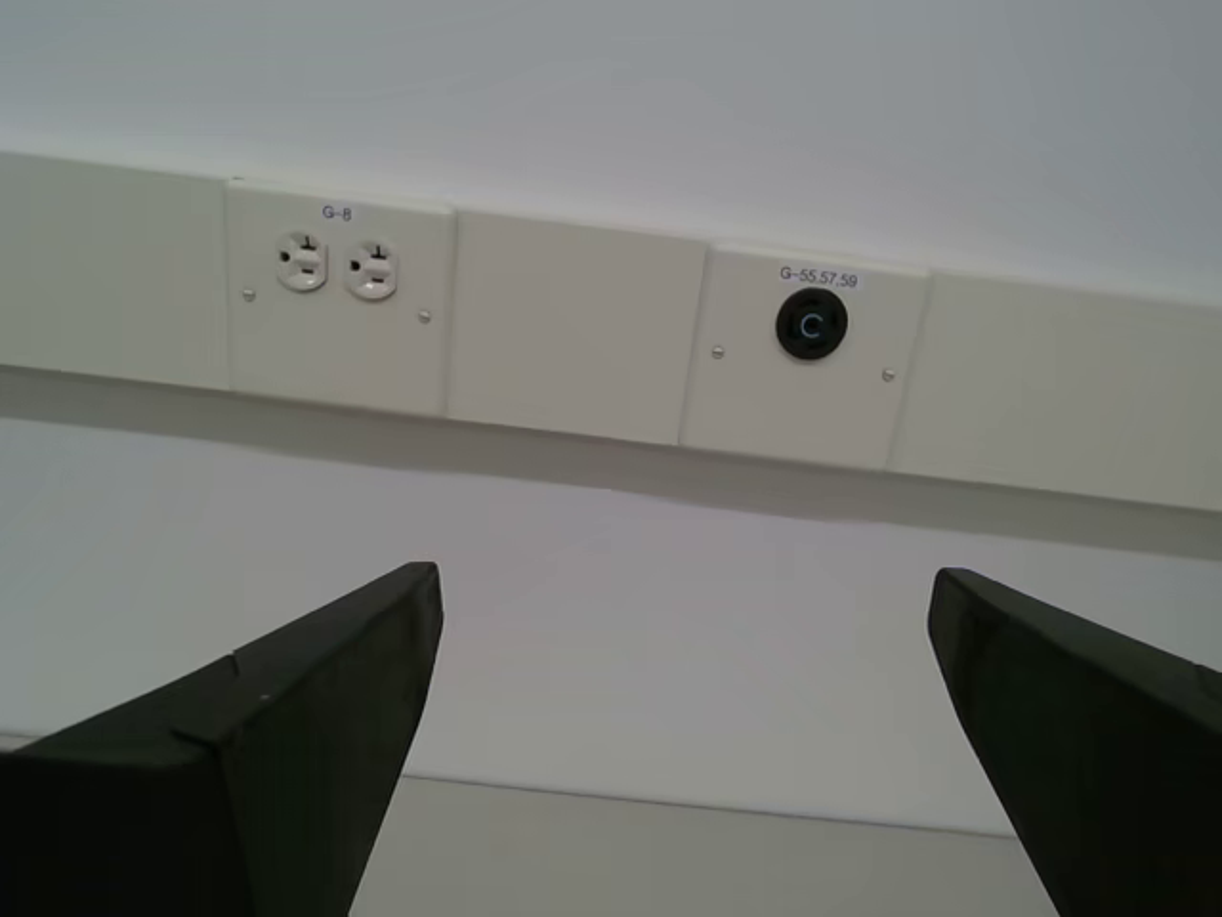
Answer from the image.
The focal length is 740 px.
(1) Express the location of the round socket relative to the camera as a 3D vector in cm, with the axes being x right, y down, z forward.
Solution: (11.0, -8.3, 43.0)
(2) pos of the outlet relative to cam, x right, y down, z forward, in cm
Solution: (-18.4, -12.1, 41.5)
